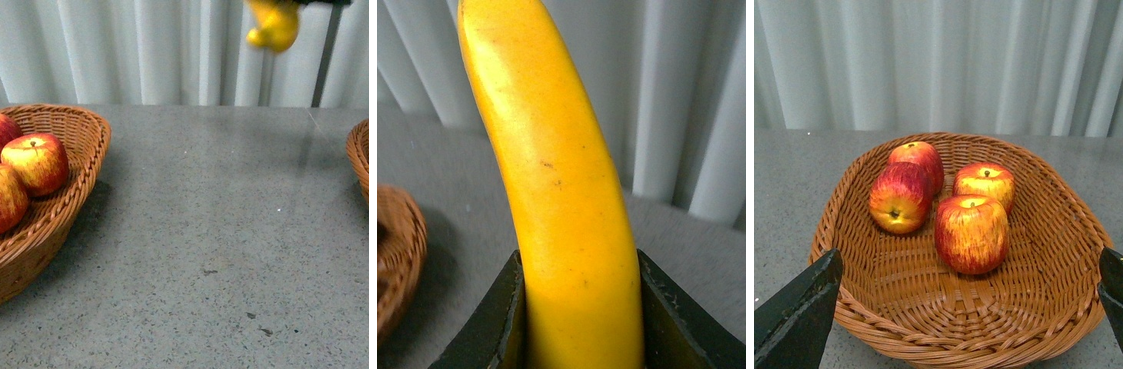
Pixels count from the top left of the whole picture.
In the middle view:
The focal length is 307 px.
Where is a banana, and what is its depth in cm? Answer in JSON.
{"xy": [557, 200], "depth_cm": 7.6}
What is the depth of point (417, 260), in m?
0.32
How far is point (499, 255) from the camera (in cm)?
37.6
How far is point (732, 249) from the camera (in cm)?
32.6
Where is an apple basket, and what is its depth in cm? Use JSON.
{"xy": [389, 254], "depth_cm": 38.4}
